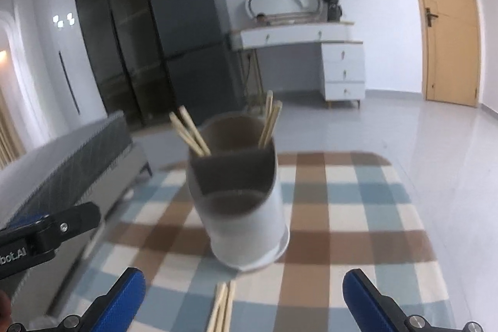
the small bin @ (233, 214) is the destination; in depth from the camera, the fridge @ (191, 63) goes closer
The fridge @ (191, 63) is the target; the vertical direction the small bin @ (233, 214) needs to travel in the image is up.
